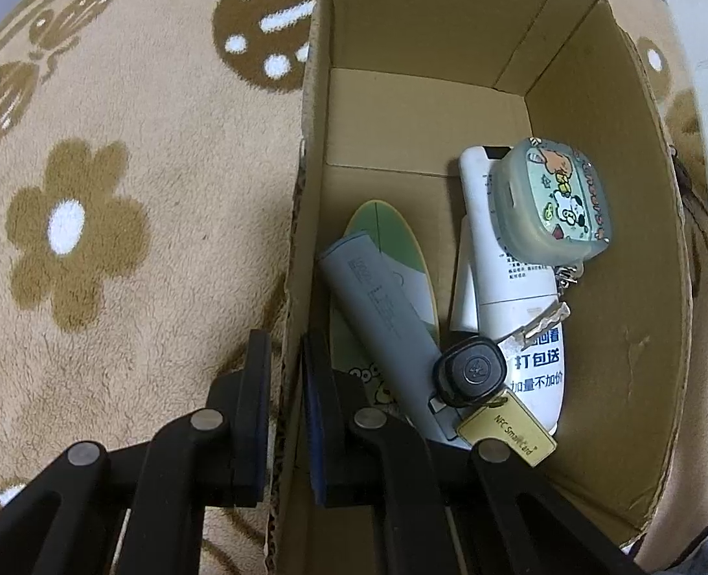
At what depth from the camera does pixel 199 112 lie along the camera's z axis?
213mm

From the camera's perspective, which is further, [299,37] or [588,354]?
[299,37]

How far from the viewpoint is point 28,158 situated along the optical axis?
0.203 metres

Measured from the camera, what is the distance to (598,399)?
0.158 metres

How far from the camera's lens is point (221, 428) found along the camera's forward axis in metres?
0.076

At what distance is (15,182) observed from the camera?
19.9 centimetres

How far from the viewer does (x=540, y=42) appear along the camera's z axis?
0.175 m

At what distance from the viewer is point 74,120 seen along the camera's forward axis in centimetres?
20.9

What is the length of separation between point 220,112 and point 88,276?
0.417 ft

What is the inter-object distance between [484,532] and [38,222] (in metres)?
0.277

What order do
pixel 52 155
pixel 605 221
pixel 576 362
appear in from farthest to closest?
pixel 52 155 → pixel 576 362 → pixel 605 221

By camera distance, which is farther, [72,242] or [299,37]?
[299,37]

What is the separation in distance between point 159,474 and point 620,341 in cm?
17.8

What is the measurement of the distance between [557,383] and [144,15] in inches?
14.41

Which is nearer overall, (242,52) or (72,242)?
(72,242)

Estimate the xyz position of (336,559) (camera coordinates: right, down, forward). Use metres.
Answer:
(-0.002, 0.150, 0.182)

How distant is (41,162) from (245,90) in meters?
0.155

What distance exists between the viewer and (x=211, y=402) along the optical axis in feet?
0.301

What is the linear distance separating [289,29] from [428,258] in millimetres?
176

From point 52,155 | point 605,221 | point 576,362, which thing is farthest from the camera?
point 52,155

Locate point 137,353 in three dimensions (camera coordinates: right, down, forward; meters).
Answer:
(-0.113, 0.038, 0.189)

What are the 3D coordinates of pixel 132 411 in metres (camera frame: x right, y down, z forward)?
(-0.115, 0.071, 0.184)

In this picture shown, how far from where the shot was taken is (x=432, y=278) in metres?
0.208
